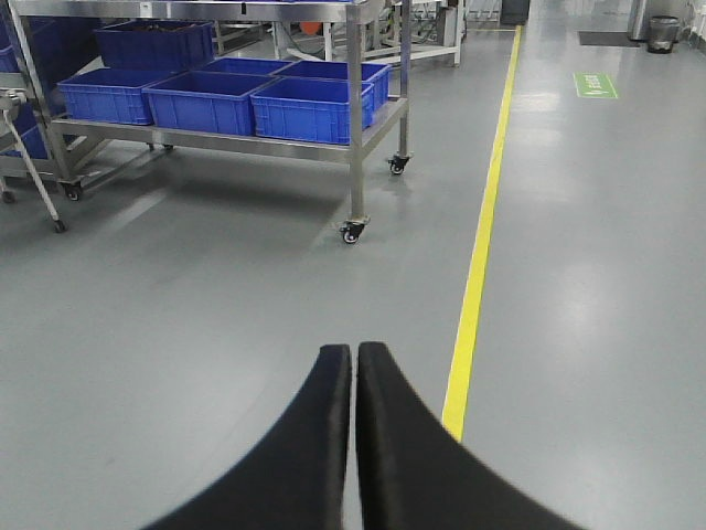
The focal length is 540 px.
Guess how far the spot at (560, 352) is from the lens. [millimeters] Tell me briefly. The distance between the lens and the spot at (560, 352) is 1590 mm.
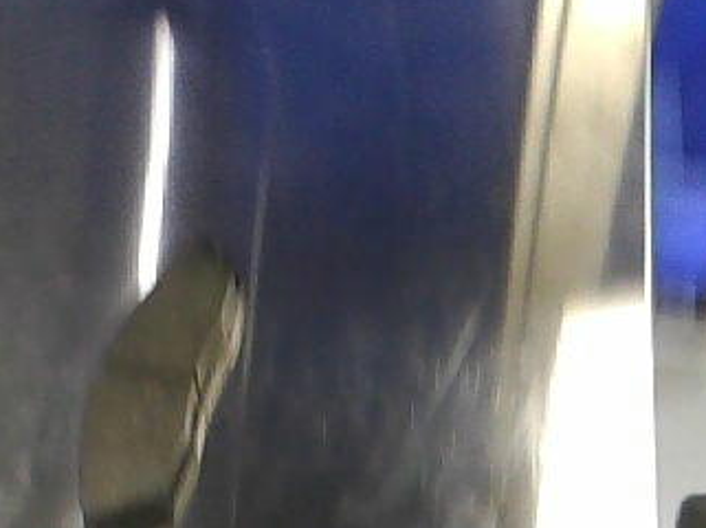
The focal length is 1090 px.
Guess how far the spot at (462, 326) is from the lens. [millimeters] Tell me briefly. The distance between the lens and the spot at (462, 326) is 351 mm.
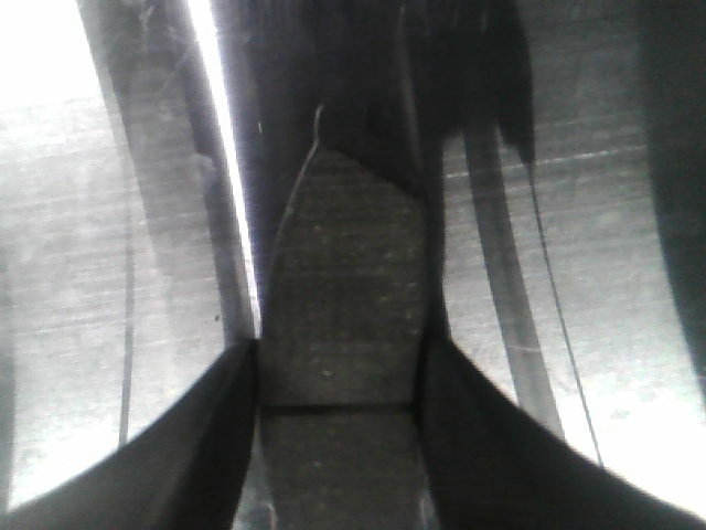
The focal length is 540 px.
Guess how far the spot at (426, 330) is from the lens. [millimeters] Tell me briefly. The distance between the lens and the spot at (426, 330) is 111 mm.
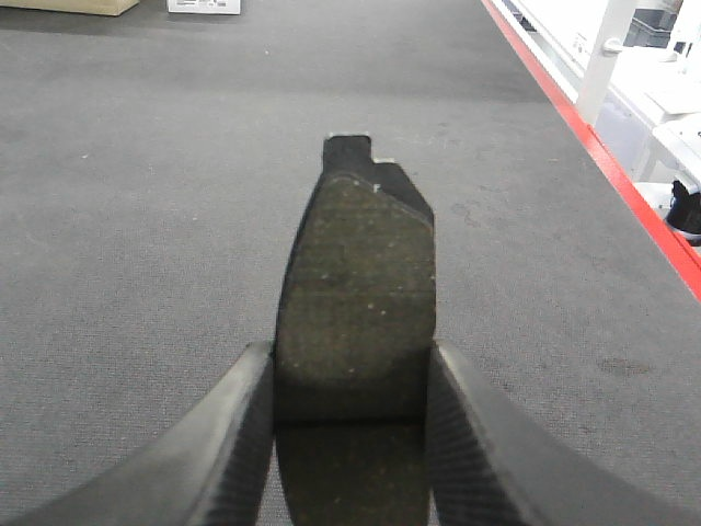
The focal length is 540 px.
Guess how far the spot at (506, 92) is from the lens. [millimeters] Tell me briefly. The distance between the lens and the spot at (506, 92) is 864 mm.
